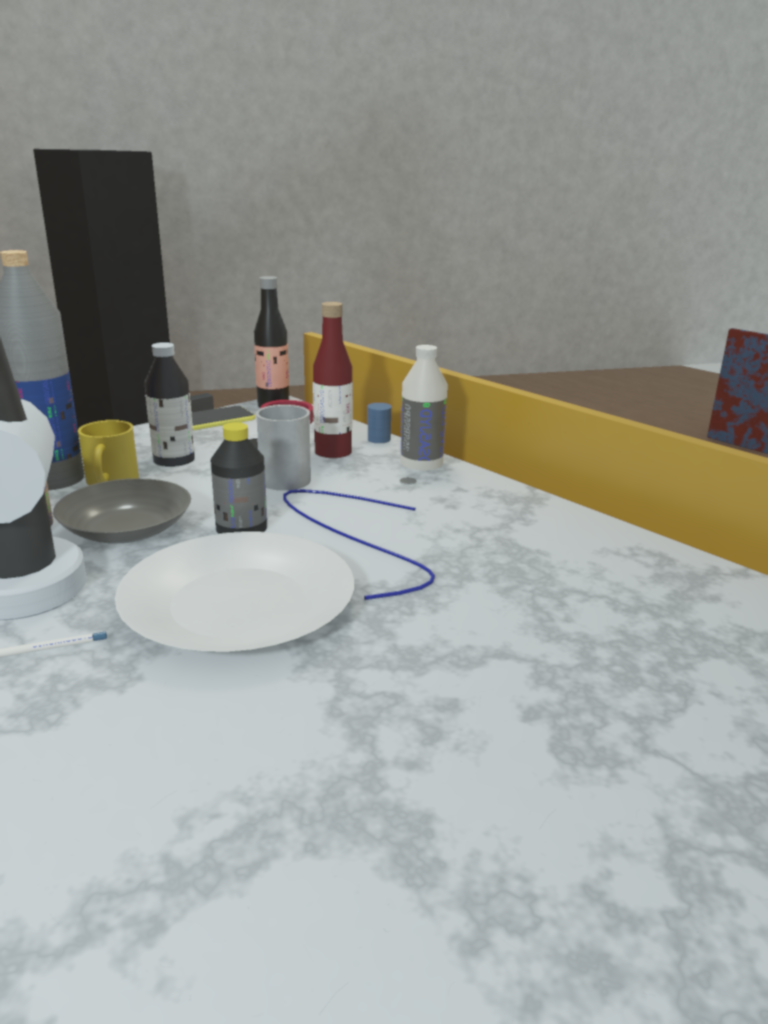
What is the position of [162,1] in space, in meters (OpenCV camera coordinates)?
(-1.030, -2.374, 3.647)

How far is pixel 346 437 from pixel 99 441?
36.2 cm

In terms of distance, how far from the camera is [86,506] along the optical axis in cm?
100.1

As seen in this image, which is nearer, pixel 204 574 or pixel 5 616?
pixel 5 616

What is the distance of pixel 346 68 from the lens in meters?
3.958

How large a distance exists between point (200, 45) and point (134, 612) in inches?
151.17

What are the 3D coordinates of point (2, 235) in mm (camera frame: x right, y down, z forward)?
(-1882, -1364, 3869)

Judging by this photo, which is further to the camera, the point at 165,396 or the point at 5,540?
the point at 165,396

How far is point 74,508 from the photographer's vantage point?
3.232 ft

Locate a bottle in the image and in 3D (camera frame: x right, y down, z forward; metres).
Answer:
[238,483], at (-0.173, -0.034, 0.933)

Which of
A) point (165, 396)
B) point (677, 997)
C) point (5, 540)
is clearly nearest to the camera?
point (677, 997)

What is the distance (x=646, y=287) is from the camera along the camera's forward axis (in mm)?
4889

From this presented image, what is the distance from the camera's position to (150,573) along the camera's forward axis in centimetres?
84.7

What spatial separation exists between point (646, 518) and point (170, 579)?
0.634 m

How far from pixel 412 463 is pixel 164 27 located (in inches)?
138.16

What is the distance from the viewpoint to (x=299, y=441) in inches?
42.59

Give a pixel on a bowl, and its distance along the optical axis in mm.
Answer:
[122,509], 1021 mm

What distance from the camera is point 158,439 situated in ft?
3.805

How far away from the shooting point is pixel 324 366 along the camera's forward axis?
1.164 meters
